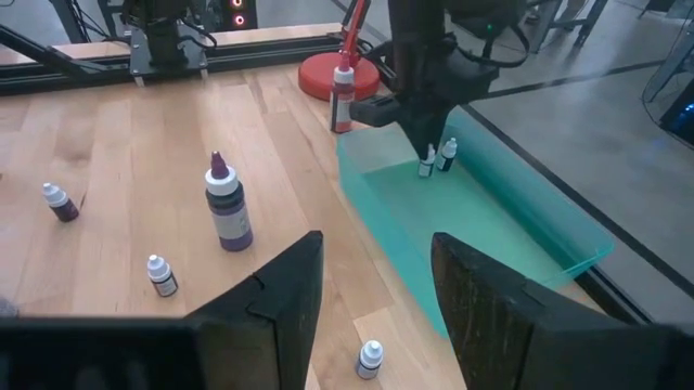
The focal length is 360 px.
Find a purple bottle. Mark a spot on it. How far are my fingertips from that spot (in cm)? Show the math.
Where the fingertips would meet: at (379, 254), depth ≈ 10.9 cm
Purple bottle: at (225, 187), depth ≈ 31.7 cm
Forward = object depth - fingertip depth = 31.7 - 10.9 = 20.8 cm
Right of the fingertips ≈ -11.8 cm
Down from the fingertips ≈ -2.4 cm
Distance = √(forward² + right² + down²) = √(20.8² + (-11.8)² + (-2.4)²) = 24.0 cm
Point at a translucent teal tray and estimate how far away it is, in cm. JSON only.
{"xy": [488, 202], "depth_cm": 45.1}
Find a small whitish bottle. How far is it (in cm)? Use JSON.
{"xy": [163, 277], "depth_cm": 31.6}
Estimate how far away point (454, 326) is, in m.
0.090
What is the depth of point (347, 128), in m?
0.540
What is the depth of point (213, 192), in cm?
31.8
